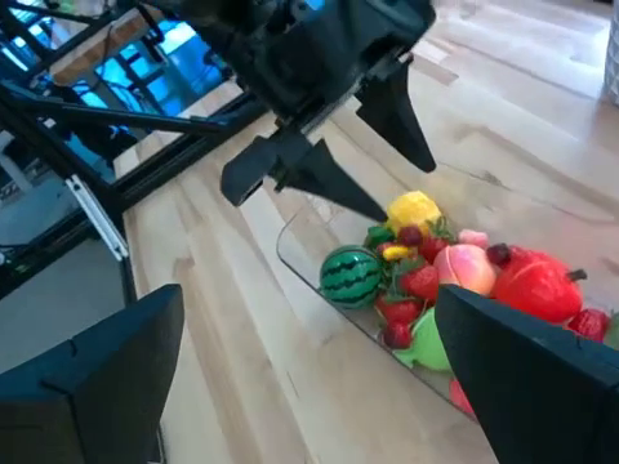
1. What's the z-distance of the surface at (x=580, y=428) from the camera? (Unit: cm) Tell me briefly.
Estimated at 6.8 centimeters.
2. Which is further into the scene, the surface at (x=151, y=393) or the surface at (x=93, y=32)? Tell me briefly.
It's the surface at (x=93, y=32).
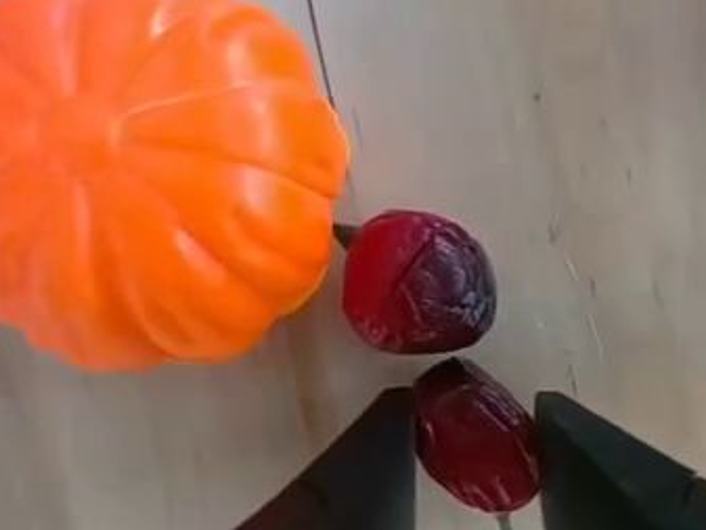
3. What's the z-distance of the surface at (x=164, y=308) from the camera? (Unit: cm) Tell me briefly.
Estimated at 8.0 centimeters.
